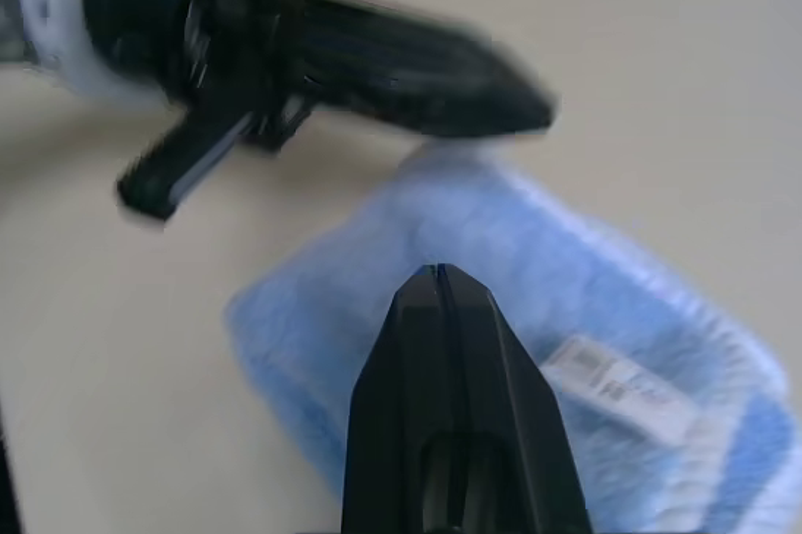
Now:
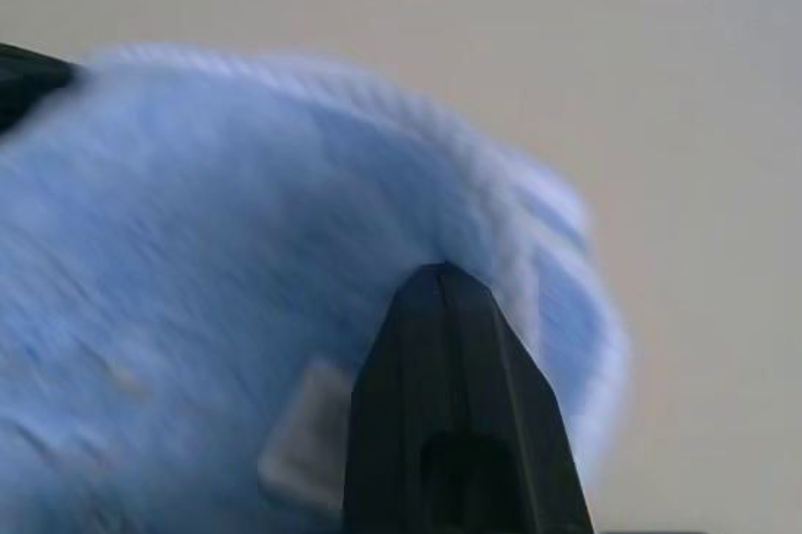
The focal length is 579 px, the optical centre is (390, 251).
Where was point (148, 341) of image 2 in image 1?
hidden
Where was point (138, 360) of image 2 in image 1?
hidden
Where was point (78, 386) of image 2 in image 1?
hidden
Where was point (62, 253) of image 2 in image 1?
hidden
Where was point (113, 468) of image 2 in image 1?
hidden
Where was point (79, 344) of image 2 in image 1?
hidden
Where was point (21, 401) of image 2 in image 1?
hidden
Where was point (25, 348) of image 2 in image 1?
hidden
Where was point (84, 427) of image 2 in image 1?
hidden
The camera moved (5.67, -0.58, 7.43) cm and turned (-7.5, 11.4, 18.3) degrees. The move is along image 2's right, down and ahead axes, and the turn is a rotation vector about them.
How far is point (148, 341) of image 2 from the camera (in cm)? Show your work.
In image 1: hidden, so can't triangulate
Depth ≈ 13.1 cm
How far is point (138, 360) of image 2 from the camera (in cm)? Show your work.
In image 1: hidden, so can't triangulate
Depth ≈ 13.0 cm
